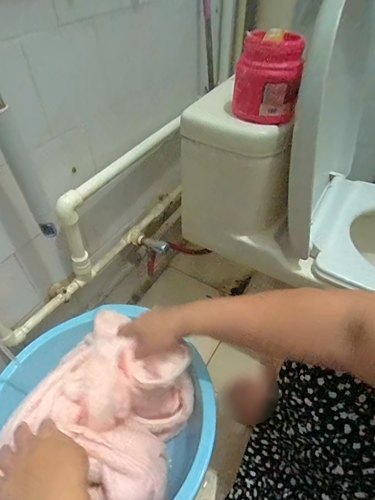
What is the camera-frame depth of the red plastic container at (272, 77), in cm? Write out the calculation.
Edge pixels: (273, 29), (272, 125)
Real size across the line of sight ≈ 14.7 cm
Apparent size = √((273 - 272)² + (125 - 29)²) = 96 px
Focal length ≈ 320 px
Depth = focal length × real size / apparent size = 320 × 14.7 / 96 = 49.0 cm
